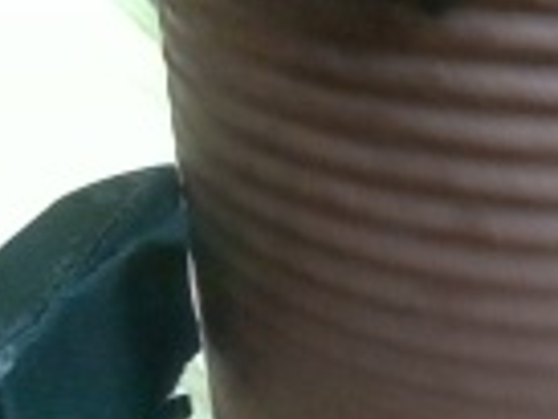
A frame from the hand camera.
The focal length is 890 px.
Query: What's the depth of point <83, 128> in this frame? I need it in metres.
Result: 0.22 metres
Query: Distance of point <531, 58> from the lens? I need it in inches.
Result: 2 inches
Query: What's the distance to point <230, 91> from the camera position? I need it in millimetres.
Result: 65 millimetres
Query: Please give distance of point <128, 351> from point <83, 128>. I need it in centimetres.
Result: 14 centimetres
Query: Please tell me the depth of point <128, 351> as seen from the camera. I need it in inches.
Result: 3 inches
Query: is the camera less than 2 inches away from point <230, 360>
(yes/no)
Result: no
